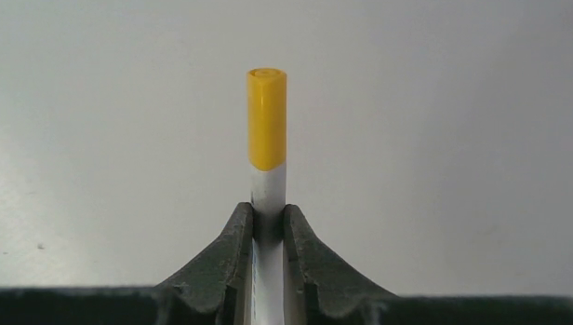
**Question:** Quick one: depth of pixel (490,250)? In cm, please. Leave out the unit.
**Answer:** 40.8

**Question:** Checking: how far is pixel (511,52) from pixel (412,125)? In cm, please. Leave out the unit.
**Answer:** 13.7

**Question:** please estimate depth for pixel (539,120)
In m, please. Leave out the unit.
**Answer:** 0.426

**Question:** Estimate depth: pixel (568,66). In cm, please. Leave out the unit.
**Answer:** 43.6

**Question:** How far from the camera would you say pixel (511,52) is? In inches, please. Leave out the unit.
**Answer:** 16.6

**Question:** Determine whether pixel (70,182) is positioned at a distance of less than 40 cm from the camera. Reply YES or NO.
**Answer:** YES

